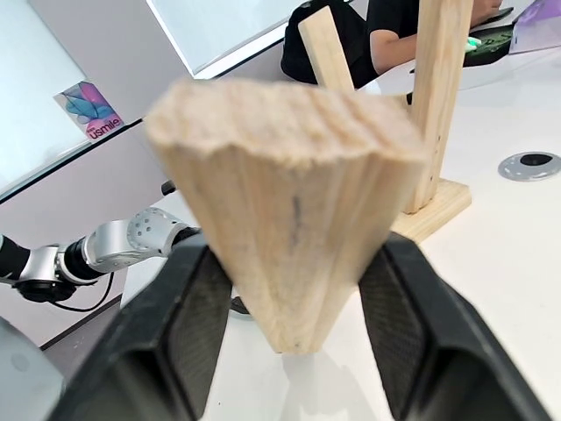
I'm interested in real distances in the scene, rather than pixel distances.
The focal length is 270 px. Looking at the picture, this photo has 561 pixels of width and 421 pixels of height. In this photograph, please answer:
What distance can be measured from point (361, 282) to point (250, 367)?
0.228 metres

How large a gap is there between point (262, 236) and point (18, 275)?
0.427 metres

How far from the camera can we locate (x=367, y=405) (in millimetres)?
200

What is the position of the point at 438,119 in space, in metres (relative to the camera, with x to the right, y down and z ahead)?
(0.127, -0.086, 0.220)

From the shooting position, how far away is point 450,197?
301mm

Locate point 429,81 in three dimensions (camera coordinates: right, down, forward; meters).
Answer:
(0.108, -0.106, 0.198)

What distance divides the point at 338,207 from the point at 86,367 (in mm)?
58

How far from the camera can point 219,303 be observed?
7.6 cm

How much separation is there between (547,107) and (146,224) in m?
0.577

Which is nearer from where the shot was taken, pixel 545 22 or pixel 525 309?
pixel 525 309

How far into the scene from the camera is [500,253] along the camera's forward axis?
24.5 cm

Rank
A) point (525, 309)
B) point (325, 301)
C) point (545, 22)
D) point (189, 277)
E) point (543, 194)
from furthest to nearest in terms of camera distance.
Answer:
point (545, 22)
point (543, 194)
point (525, 309)
point (325, 301)
point (189, 277)

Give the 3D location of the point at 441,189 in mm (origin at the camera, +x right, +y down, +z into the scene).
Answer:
(185, -40, 314)

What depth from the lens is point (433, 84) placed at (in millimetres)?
198

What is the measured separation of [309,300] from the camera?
0.286 ft

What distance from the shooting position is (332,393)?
21.7cm

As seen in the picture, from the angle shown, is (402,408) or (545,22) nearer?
(402,408)

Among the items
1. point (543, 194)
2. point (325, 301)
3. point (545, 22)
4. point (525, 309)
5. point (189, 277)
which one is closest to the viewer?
point (189, 277)

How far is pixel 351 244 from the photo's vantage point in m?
0.065

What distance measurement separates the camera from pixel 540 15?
0.507m

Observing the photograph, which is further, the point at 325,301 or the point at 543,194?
the point at 543,194

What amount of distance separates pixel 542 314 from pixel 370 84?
0.855 meters

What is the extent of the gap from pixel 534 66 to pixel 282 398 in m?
0.702
